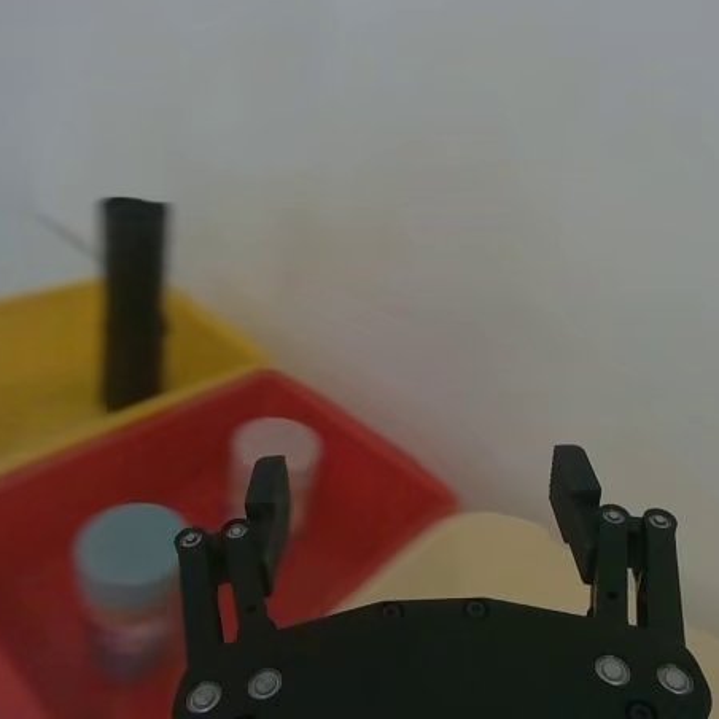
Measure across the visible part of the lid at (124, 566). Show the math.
Real size ≈ 4.9 cm
Edge pixels: (118, 610), (133, 503)
Size in pixels = sqrt((133 - 118)^2 + (610 - 503)^2) = 108 px
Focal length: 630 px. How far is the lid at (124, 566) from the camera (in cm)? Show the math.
Distance from the camera = focal length * real size / size in pixels = 630 * 4.9 / 108 = 28.6 cm
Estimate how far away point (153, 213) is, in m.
0.406
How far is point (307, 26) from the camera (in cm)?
43.1
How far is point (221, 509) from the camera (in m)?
0.415
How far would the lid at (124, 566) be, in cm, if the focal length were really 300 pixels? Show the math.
Distance from the camera = focal length * real size / size in pixels = 300 * 4.9 / 108 = 13.6 cm
